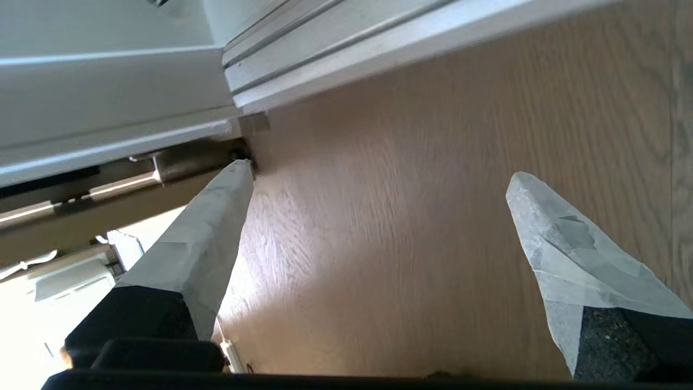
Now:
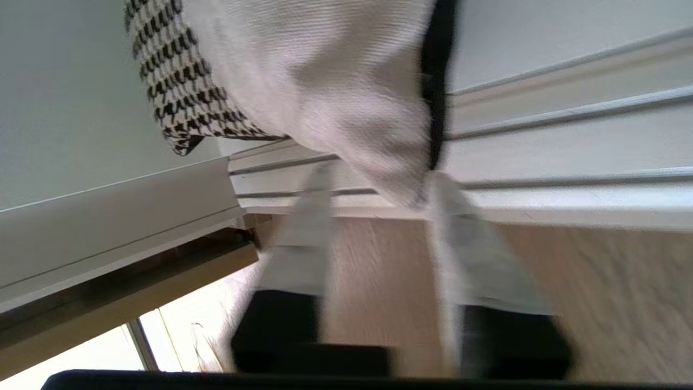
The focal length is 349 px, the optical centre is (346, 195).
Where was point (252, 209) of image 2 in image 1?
[248, 107]
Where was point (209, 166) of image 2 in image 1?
[200, 56]
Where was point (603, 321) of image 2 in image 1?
[664, 151]
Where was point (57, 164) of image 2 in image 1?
[18, 21]
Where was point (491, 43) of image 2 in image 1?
out of view
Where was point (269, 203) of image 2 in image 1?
[269, 88]
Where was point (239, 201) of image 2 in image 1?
[235, 99]
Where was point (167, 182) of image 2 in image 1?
[153, 67]
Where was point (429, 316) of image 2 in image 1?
[447, 199]
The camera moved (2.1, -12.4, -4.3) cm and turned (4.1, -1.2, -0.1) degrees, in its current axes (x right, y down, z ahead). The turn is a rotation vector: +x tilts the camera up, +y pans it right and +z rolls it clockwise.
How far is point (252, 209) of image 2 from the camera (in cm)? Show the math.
Match in image 1: (248, 107)
Lens distortion: small
With the camera's turn undone = (248, 107) rotated by (-4.1, 1.2, 0.1) degrees = (257, 133)
Shift in y = 133 − 209 = -76 px
Pixels from centre = 133 − 195 = -62 px
Depth = (focal length × move down − pixels from centre × move ahead) ÷ shift = (349 × (-12.4) − (-62) × (-4.3)) ÷ (-76) = (-4327.6 − 266.6) ÷ (-76) = -4594.2 ÷ (-76) = 60.4 cm
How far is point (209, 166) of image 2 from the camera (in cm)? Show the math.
Match in image 1: (200, 56)
Lens distortion: small
With the camera's turn undone = (200, 56) rotated by (-4.1, 1.2, 0.1) degrees = (212, 85)
Shift in y = 85 − 166 = -81 px
Pixels from centre = 85 − 195 = -110 px
Depth = (focal length × move down − pixels from centre × move ahead) ÷ shift = (349 × (-12.4) − (-110) × (-4.3)) ÷ (-81) = (-4327.6 − 473) ÷ (-81) = -4800.6 ÷ (-81) = 59.3 cm
